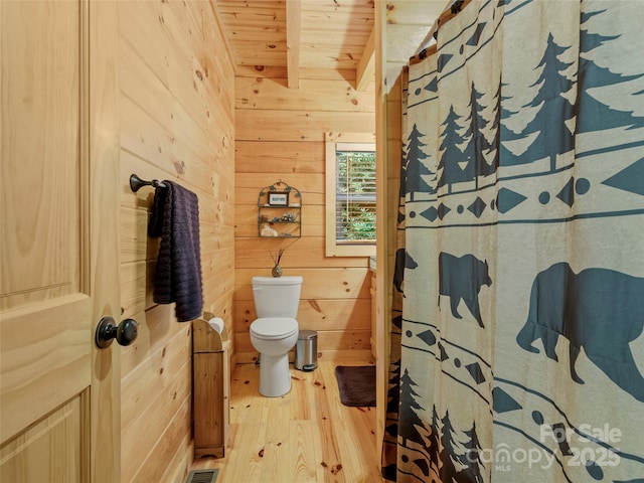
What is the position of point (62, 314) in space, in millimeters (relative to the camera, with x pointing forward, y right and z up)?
(506, -456, -128)

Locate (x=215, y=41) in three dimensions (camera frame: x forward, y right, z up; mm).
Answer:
(2033, -751, 1412)

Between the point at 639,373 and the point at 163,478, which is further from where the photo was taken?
the point at 163,478

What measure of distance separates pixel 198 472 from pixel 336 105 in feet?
9.36

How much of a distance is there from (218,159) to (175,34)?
34.3 inches

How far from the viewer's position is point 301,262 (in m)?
2.70

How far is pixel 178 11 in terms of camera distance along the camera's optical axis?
4.43 ft

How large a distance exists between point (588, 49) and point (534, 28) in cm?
17

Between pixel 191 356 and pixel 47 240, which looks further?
pixel 191 356

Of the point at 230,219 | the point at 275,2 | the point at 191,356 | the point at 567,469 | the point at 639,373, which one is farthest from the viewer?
the point at 230,219

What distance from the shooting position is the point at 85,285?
573 millimetres

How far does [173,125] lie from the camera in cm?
131

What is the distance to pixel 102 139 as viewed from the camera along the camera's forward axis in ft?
2.05

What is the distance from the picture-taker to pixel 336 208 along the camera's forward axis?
274cm

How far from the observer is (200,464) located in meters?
1.46

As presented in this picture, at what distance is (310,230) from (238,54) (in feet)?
5.45

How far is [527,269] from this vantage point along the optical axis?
2.17 ft

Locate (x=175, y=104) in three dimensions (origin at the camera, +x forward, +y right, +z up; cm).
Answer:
(132, -67, 63)

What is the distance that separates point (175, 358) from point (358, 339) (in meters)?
1.77

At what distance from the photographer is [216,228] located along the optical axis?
2.04 m

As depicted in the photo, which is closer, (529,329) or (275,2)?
(529,329)

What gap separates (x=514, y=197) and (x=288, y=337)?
1.66m

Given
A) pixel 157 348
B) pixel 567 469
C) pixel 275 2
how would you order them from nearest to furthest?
pixel 567 469 → pixel 157 348 → pixel 275 2
